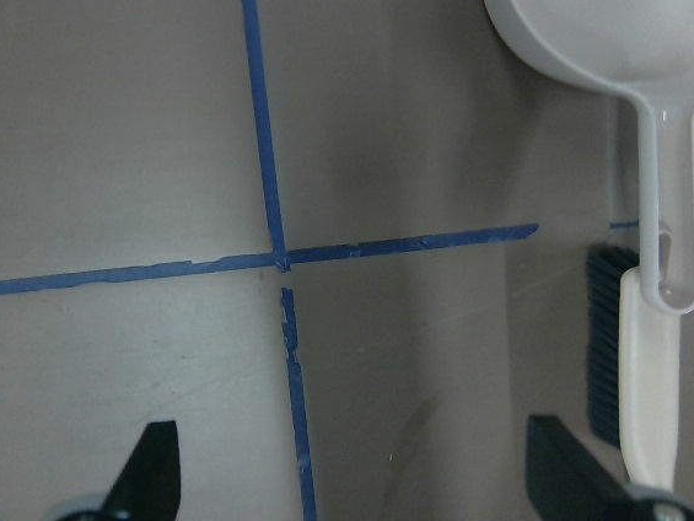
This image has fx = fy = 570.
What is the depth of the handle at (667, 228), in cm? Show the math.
True size: about 12.1 cm
Endpoints: (663, 103), (670, 313)
Apparent size = sqrt((670 - 663)^2 + (313 - 103)^2) = 210 px
Distance from the camera = focal length * true size / apparent size = 570 * 12.1 / 210 = 32.8 cm
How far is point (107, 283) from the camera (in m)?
0.40
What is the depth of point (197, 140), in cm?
39.0
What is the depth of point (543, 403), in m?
0.42
